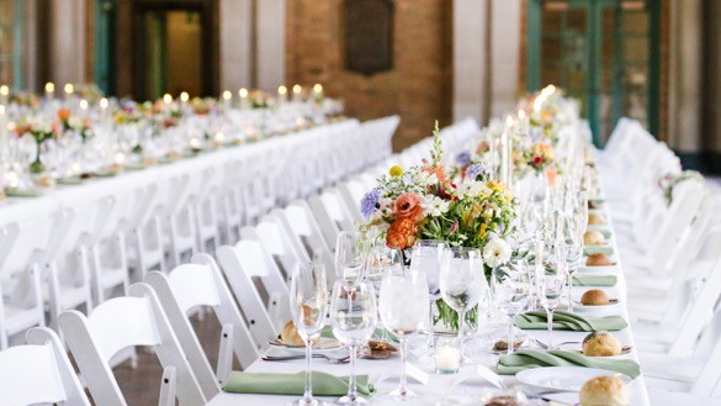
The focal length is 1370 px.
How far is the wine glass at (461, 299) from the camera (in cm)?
309.4
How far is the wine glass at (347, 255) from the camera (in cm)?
336.1
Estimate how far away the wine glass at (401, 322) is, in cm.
289.5
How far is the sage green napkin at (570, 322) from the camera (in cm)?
369.7
